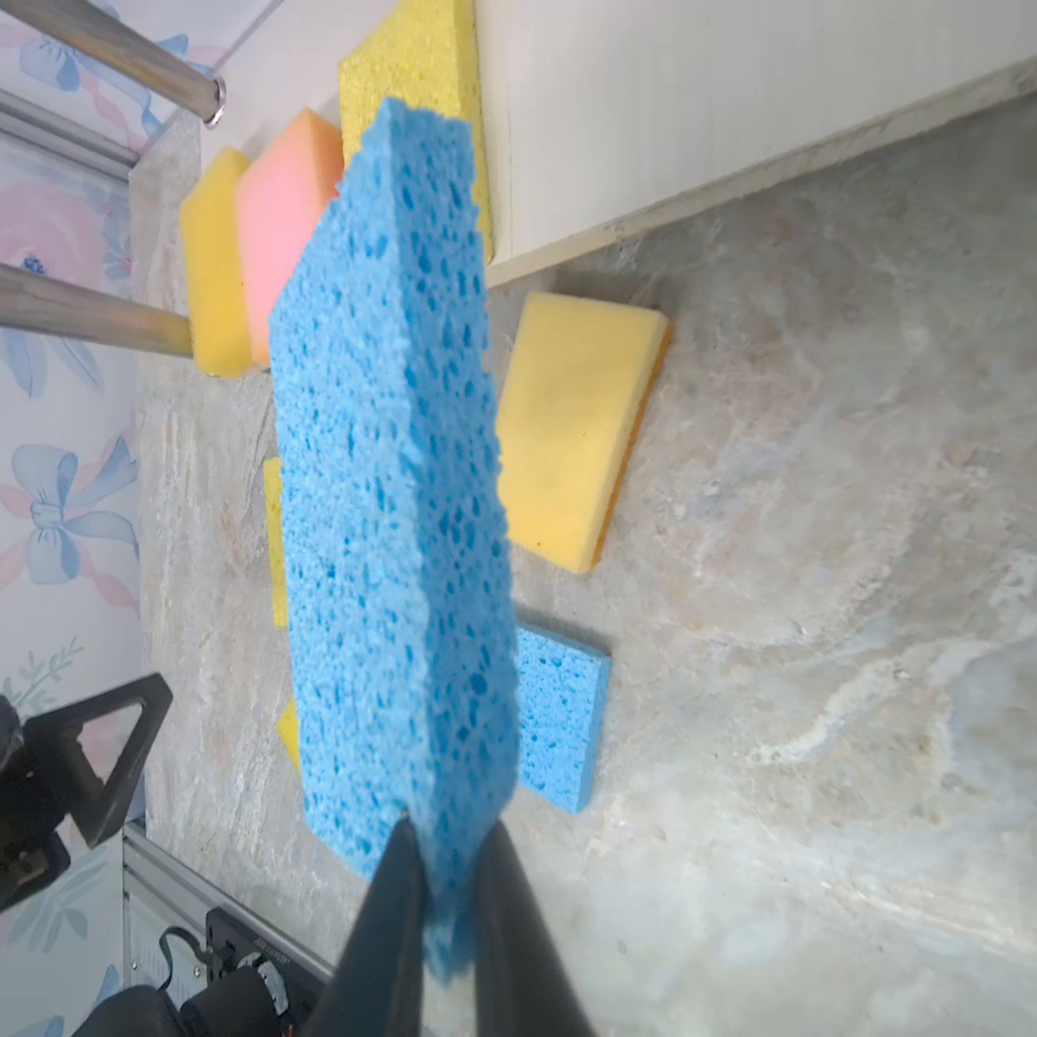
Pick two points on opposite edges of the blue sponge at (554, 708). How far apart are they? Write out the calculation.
True size ≈ 7.5 cm
Opposite edges: (541, 794), (566, 640)
Size in the image = sqrt((566 - 541)^2 + (794 - 640)^2) = 156 px
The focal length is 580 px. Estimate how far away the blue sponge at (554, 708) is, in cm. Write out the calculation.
Depth = focal length * true size / size in the image = 580 * 7.5 / 156 = 27.9 cm
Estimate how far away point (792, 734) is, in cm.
23.4
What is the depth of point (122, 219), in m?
0.71
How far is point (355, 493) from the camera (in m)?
0.10
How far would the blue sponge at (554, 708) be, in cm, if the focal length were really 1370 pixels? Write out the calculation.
Depth = focal length * true size / size in the image = 1370 * 7.5 / 156 = 65.9 cm
